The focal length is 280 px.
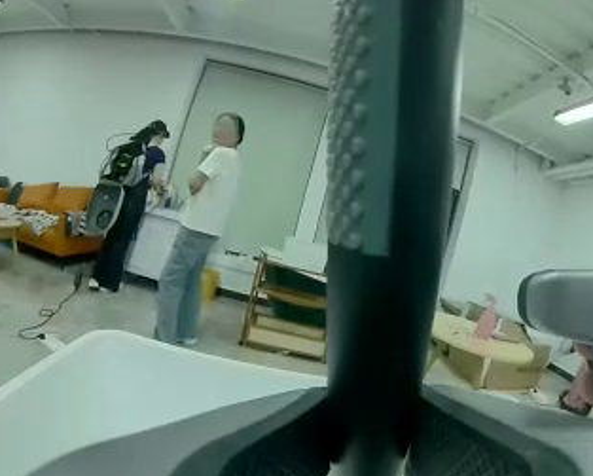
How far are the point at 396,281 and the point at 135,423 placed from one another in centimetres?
103.6

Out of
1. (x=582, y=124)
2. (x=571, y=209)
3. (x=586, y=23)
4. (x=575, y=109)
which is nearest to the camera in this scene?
(x=586, y=23)

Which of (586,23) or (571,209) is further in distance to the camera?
(571,209)

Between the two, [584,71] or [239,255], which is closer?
[584,71]

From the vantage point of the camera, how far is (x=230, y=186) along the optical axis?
1.734 meters

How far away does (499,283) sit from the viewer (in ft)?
9.891

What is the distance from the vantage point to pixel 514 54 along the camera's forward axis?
1.750 metres

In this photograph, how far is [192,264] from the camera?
68.98 inches

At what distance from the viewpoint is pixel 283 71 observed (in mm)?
3060

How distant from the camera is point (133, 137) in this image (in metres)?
2.451

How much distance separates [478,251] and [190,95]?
3815mm

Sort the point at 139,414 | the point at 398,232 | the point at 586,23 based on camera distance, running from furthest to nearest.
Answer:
the point at 586,23 → the point at 139,414 → the point at 398,232

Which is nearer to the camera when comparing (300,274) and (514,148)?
(300,274)

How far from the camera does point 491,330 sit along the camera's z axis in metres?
1.025

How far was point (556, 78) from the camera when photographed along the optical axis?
162.8 cm

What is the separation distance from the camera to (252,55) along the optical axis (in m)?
3.035

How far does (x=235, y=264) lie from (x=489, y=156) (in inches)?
130.46

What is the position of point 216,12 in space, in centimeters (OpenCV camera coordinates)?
(-91.2, -230.2, 259.0)

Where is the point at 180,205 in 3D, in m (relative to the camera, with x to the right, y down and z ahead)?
(-1.257, -0.350, 3.117)

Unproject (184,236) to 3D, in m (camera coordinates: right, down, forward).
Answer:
(-0.660, -0.014, 1.697)

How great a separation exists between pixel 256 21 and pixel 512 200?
11.975 ft

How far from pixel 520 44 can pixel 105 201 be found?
3.581 metres

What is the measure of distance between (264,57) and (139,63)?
4.795 ft
